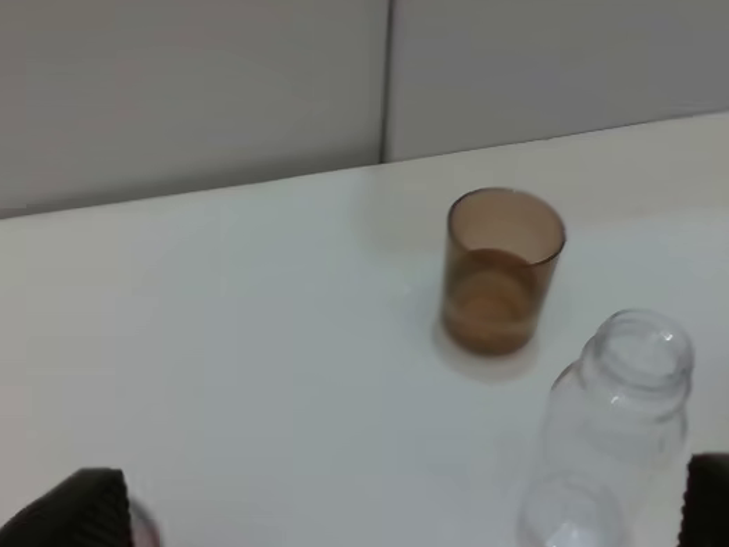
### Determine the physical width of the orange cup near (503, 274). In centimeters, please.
6.0 cm

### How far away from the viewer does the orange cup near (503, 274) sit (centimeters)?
45.9 cm

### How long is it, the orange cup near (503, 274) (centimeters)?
10.0 cm

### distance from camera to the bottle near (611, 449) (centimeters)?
35.3 cm

